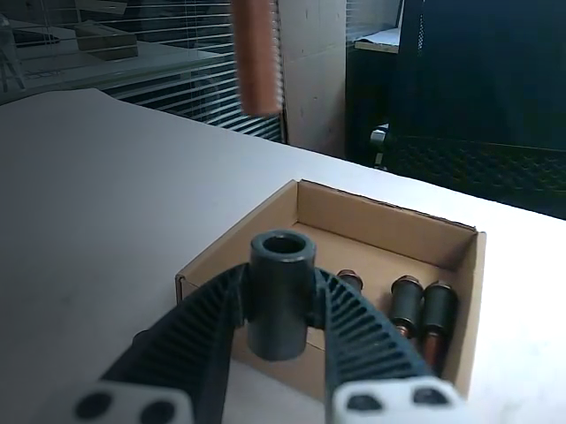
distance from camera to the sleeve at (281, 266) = 11.2 cm
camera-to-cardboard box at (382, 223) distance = 31.4 cm
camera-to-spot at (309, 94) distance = 127.6 cm
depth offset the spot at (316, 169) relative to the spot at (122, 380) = 36.6 cm
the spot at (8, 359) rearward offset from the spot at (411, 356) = 12.7 cm
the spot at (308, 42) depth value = 118.5 cm
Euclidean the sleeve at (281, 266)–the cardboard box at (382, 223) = 21.6 cm
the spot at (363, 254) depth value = 31.3 cm
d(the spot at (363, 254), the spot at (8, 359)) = 23.6 cm
